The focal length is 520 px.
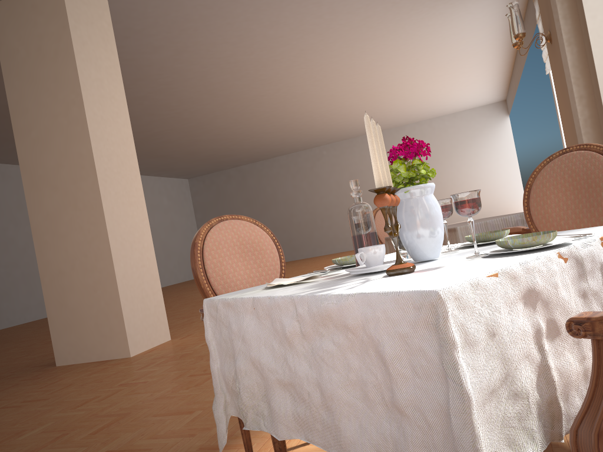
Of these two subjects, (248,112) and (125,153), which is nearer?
(125,153)

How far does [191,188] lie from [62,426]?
18.8 m

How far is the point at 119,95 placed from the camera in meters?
5.37

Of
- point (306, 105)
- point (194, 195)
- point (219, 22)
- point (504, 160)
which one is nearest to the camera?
point (219, 22)

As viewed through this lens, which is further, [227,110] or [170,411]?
[227,110]

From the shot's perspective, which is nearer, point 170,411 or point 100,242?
point 170,411

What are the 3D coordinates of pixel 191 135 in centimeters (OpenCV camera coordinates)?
(-290, -257, 1377)

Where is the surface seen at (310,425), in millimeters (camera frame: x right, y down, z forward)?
(18, 387, 1044)

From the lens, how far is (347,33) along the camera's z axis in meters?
8.70

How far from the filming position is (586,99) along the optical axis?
3.70 meters

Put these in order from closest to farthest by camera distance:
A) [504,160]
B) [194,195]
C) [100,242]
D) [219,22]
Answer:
[100,242], [219,22], [504,160], [194,195]

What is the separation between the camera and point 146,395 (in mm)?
3271

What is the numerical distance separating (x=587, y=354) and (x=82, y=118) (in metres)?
4.84

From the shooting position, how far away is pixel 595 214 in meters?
1.76

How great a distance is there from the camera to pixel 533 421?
84 centimetres

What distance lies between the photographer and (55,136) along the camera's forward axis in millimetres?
4968

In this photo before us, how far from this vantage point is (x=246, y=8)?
7.11 meters

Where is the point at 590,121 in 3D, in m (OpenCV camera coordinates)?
(2.04, -0.78, 3.70)

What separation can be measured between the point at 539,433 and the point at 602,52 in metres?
3.46

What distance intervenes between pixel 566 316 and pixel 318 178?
18.6m

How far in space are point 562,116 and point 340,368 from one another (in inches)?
156

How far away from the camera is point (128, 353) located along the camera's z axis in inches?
190

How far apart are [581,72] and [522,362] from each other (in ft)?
11.7
